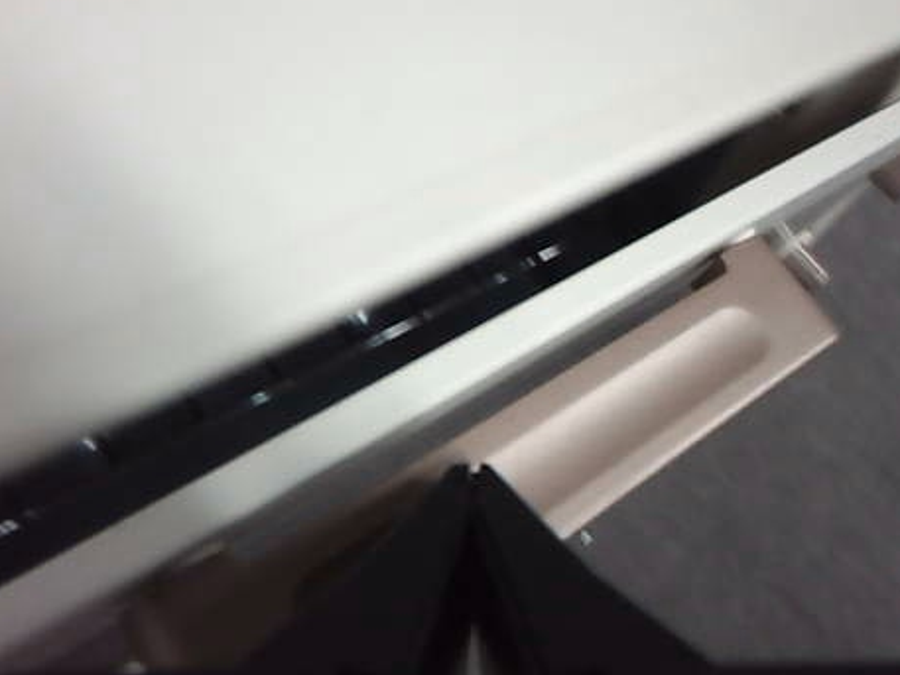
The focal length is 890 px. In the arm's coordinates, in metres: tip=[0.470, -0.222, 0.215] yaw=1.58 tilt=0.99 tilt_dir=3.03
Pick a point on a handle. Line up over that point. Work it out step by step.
Handle: at (672, 384)
Going straight down, the gripper lands at: (476, 530)
Error right in the image ≈ 0.037 m
Error up in the image ≈ 0.035 m
Image right, in the arm's axes = (cos(yaw), sin(yaw)) = (cos(1.58), sin(1.58)) = (-0.009, 1.000)
Image up, in the arm's axes = (-sin(yaw), cos(yaw)) = (-1.000, -0.009)
Move = error right · image right + error up · image up = 0.037 · (-0.009, 1.000) + 0.035 · (-1.000, -0.009) = (-0.035, 0.037) m
Target = tip + move = (0.470, -0.222) + (-0.035, 0.037) = (0.435, -0.185) m
Length of the move = √((-0.035)² + 0.037²) = 0.051 m
Lined up before moving (within 0.02 m)? 0.051 ≥ 0.02, so no
